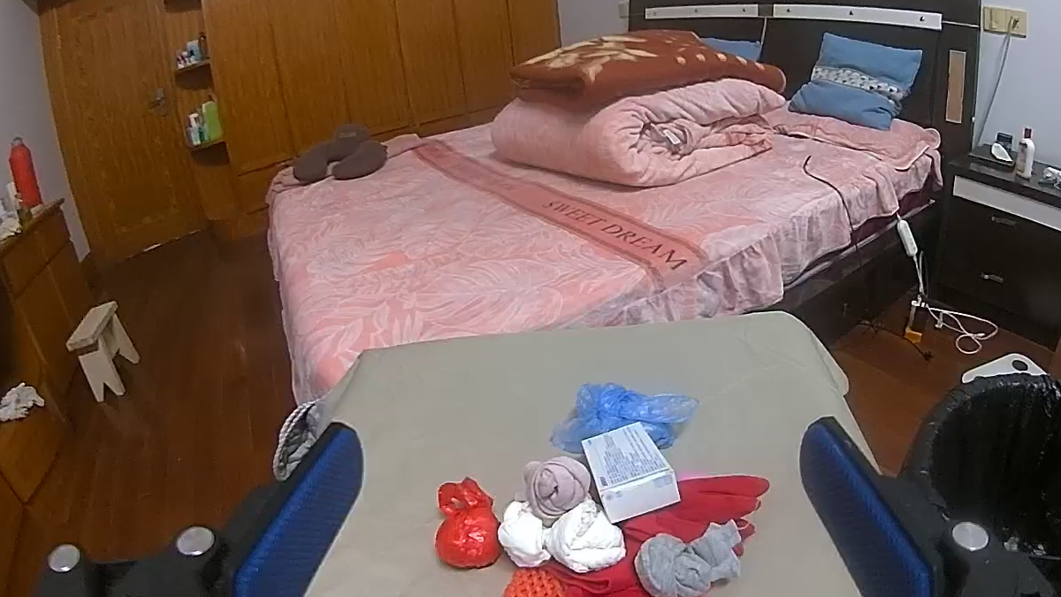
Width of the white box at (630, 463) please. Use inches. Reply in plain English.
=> Something like 2.2 in.
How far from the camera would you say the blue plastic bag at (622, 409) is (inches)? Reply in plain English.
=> Approximately 19.6 in.
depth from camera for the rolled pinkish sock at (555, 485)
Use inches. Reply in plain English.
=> The rolled pinkish sock at (555, 485) sits about 13.8 in away.
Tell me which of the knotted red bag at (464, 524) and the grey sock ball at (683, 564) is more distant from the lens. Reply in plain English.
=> The knotted red bag, I'd say.
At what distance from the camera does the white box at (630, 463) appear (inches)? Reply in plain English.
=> Roughly 15.6 in from the viewpoint.
